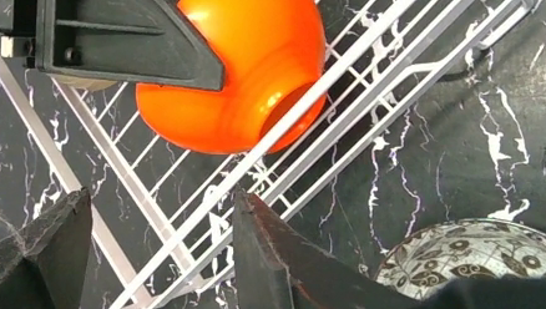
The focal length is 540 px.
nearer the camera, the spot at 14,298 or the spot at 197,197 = The spot at 14,298.
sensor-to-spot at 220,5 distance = 24.3 cm.
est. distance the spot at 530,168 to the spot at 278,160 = 15.3 cm.
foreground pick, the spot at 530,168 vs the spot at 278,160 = The spot at 530,168.
